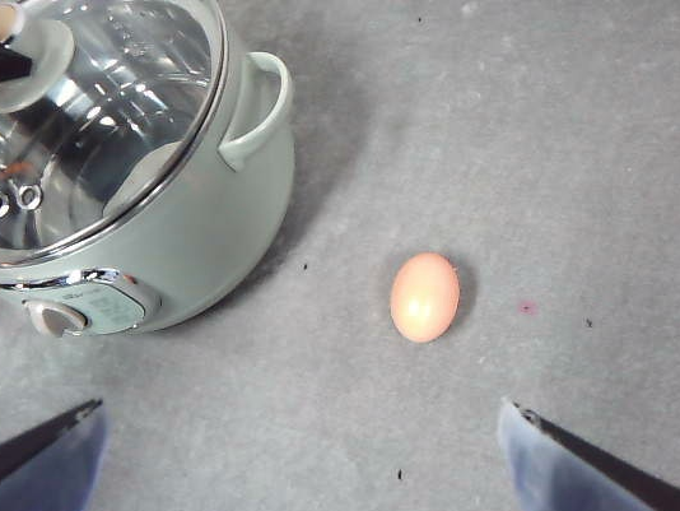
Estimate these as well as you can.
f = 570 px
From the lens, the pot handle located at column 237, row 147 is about 13 inches away.
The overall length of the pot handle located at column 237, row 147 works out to 3 inches.
